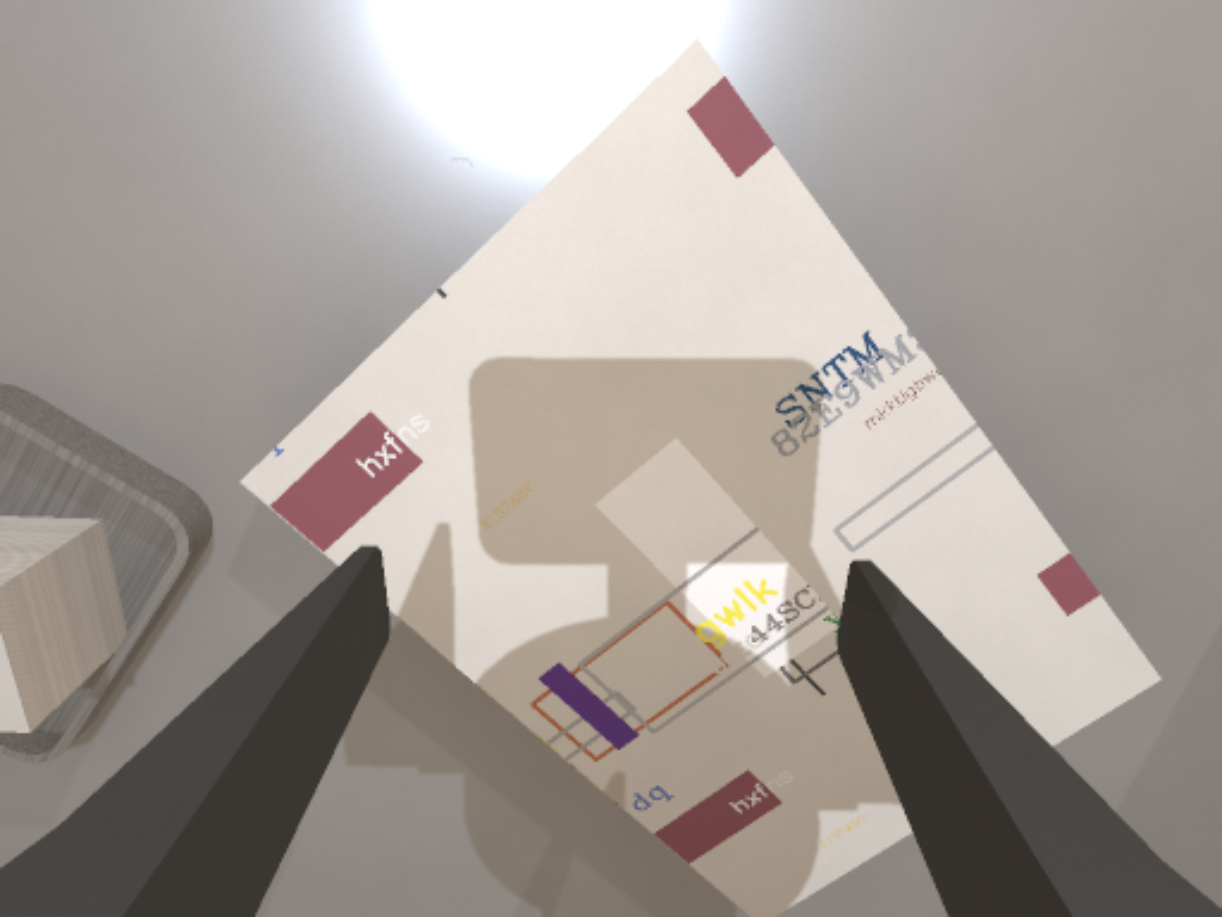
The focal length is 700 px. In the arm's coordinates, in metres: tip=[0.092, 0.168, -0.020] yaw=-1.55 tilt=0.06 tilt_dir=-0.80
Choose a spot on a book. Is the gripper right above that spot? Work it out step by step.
Book: pixel (693, 497)
Spot straight below the gripper: (607, 483)
Error right in the image: about 0.019 m
Error up in the image: about -0.003 m
Image right, in the arm's axes = (cos(yaw), sin(yaw)) = (cos(-1.55), sin(-1.55)) = (0.021, -1.000)
Image up, in the arm's axes = (-sin(yaw), cos(yaw)) = (1.000, 0.021)
Move = error right * image right + error up * image up = 0.019 * (0.021, -1.000) + (-0.003) * (1.000, 0.021) = (-0.003, -0.019) m
New position = tip + move = (0.092, 0.168) + (-0.003, -0.019) = (0.089, 0.149) m
Length of the move = sqrt((-0.003)^2 + (-0.019)^2) = 0.019 m
Lined up (within 0.02 m)? 0.019 < 0.02, so yes
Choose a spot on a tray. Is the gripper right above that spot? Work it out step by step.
Tray: pixel (125, 533)
Spot straight below the gripper: (607, 483)
Error right in the image: about -0.121 m
Error up in the image: about -0.022 m
Image right, in the arm's axes = (cos(yaw), sin(yaw)) = (cos(-1.55), sin(-1.55)) = (0.021, -1.000)
Image up, in the arm's axes = (-sin(yaw), cos(yaw)) = (1.000, 0.021)
Move = error right * image right + error up * image up = -0.121 * (0.021, -1.000) + (-0.022) * (1.000, 0.021) = (-0.025, 0.121) m
New position = tip + move = (0.092, 0.168) + (-0.025, 0.121) = (0.067, 0.289) m
Length of the move = sqrt((-0.025)^2 + 0.121^2) = 0.124 m
Lined up (within 0.02 m)? 0.124 >= 0.02, so no
